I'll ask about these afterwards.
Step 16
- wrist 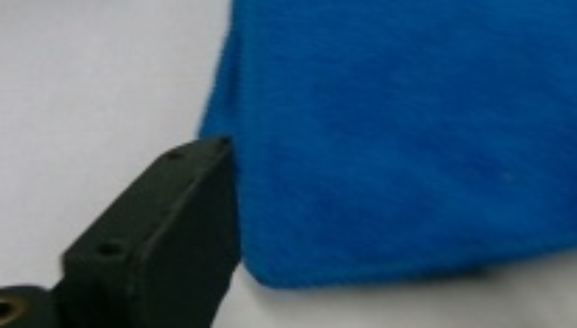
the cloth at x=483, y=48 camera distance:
17.6 centimeters
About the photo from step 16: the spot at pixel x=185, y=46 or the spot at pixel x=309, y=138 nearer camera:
The spot at pixel x=309, y=138
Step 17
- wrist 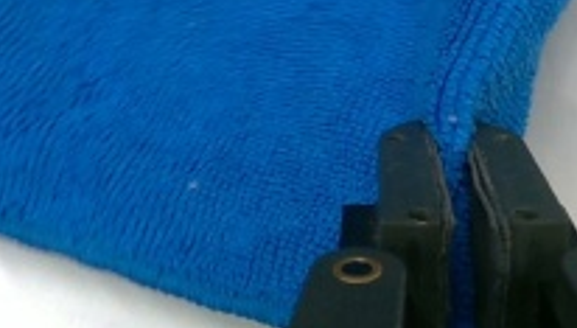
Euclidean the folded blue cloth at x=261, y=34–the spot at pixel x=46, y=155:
5.4 centimeters
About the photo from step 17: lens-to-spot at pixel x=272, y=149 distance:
12.7 centimeters
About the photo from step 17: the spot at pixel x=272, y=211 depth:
11.8 centimeters
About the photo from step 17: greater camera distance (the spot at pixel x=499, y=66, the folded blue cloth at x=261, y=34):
The folded blue cloth at x=261, y=34
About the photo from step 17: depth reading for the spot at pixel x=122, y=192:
13.1 centimeters
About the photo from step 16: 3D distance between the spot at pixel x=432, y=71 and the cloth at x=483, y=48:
1.7 centimeters
